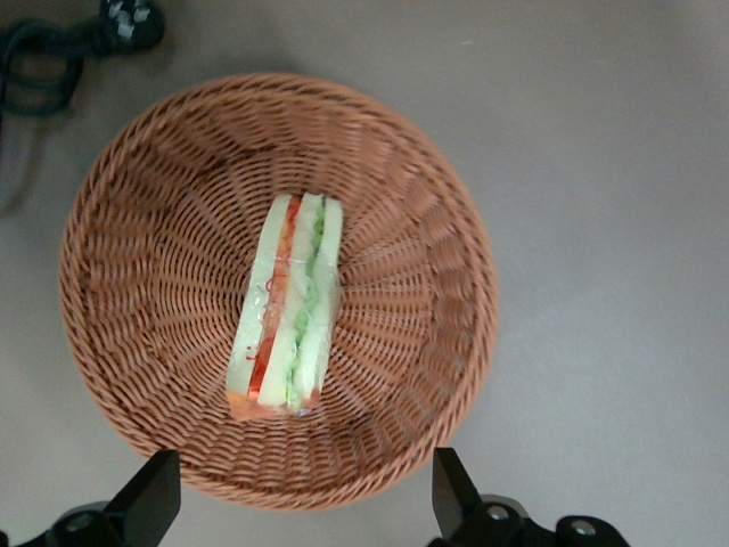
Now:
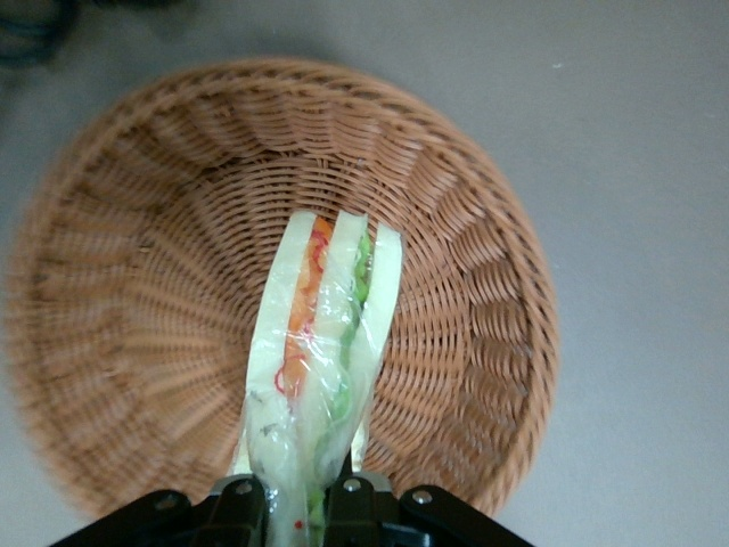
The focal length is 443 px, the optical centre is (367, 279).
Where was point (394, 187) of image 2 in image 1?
[350, 162]
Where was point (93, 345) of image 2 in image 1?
[131, 328]
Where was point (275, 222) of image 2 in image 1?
[260, 206]
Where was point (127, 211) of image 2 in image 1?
[141, 214]
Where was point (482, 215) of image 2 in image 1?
[418, 171]
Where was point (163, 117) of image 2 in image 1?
[159, 135]
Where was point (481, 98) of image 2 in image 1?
[411, 80]
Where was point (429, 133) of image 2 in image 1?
[364, 113]
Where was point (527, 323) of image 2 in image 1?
[466, 250]
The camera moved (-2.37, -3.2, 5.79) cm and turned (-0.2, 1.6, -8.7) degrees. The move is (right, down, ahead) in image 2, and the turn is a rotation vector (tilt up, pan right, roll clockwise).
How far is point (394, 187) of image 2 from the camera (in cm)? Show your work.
Match in image 1: (350, 162)
Lens distortion: small
Without the rotation = (350, 162) rotated by (0.2, -1.6, 8.7) degrees = (356, 158)
Parallax in x = 356 - 394 = -38 px
Pixels from centre = 356 - 367 = -11 px
Depth = (focal length · move right - pixels from centre · move ahead) / parallax = (443 · (-2.37) - (-11) · 5.79) / (-38) = (-1049.91 - (-63.69)) / (-38) = -986.22 / (-38) = 26.0 cm
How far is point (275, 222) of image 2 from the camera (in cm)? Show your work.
Match in image 1: (260, 206)
Lens distortion: small
Without the rotation = (260, 206) rotated by (0.2, -1.6, 8.7) degrees = (259, 188)
Parallax in y = 188 - 222 = -34 px
Pixels from centre = 188 - 279 = -91 px
Depth = (focal length · move down - pixels from centre · move ahead) / parallax = (443 · (-3.2) - (-91) · 5.79) / (-34) = (-1417.6 - (-526.89)) / (-34) = -890.71 / (-34) = 26.2 cm
